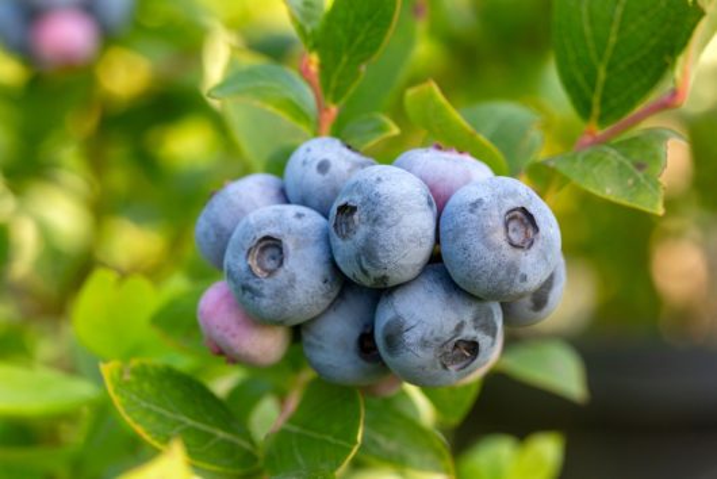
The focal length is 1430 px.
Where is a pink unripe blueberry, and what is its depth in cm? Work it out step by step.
Pixel: (443, 171)
Endpoints: (394, 161), (493, 175)
Size in pixels = sqrt((493 - 394)**2 + (175 - 161)**2) = 100 px
Real size ~ 1.3 cm
Depth = focal length * real size / size in pixels = 1430 * 1.3 / 100 = 18.6 cm
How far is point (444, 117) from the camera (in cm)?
20.4
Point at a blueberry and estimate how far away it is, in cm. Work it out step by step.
Pixel: (437, 330)
Endpoints: (376, 318), (501, 343)
Size in pixels = sqrt((501 - 376)**2 + (343 - 318)**2) = 127 px
Real size ~ 1.6 cm
Depth = focal length * real size / size in pixels = 1430 * 1.6 / 127 = 18.0 cm
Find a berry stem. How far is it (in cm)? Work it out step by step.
Pixel: (647, 110)
Endpoints: (575, 149), (691, 71)
Size in pixels = sqrt((691 - 575)**2 + (149 - 71)**2) = 140 px
Real size ~ 2.1 cm
Depth = focal length * real size / size in pixels = 1430 * 2.1 / 140 = 21.4 cm
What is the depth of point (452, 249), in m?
0.180
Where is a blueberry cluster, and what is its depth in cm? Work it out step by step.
Pixel: (378, 264)
Endpoints: (213, 264), (562, 261)
Size in pixels = sqrt((562 - 213)**2 + (264 - 261)**2) = 349 px
Real size ~ 4.6 cm
Depth = focal length * real size / size in pixels = 1430 * 4.6 / 349 = 18.8 cm
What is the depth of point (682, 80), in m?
0.206
